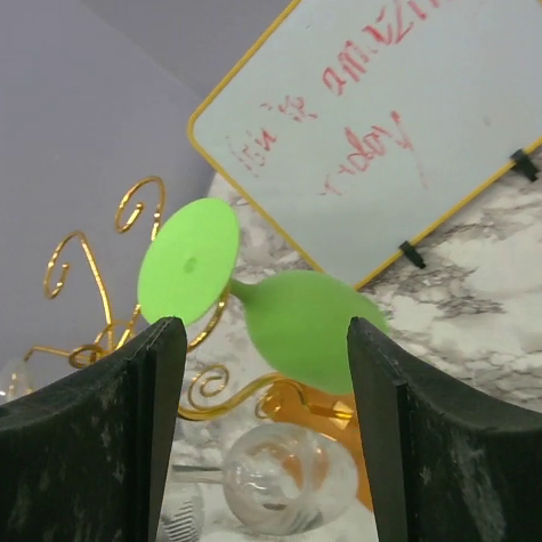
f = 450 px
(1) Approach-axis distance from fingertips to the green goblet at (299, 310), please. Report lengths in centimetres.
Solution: Approximately 7.8cm.
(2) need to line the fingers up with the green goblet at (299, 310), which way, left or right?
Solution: Right, judging by the image.
